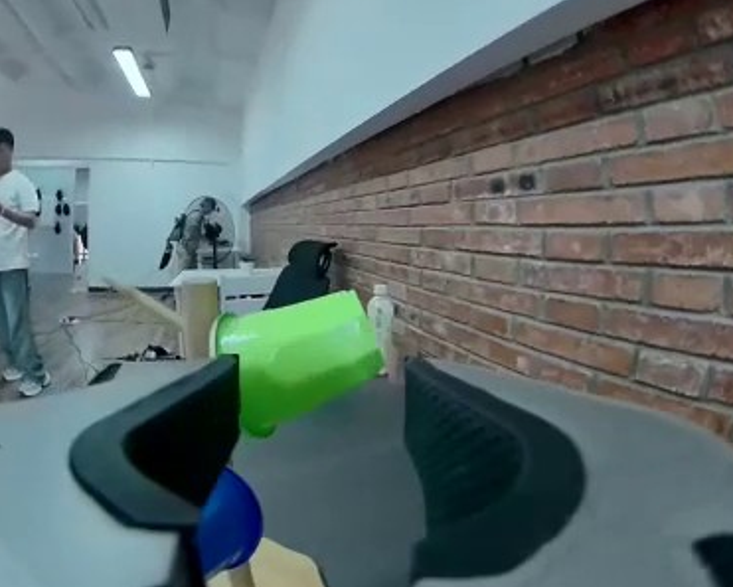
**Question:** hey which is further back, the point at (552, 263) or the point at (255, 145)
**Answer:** The point at (255, 145)

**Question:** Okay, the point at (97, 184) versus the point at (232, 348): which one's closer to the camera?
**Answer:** The point at (232, 348)

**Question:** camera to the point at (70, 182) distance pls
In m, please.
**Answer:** Approximately 3.5 m

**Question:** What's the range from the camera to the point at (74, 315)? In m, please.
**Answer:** Approximately 2.7 m

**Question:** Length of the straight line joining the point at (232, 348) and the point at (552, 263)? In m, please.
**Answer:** Approximately 0.6 m

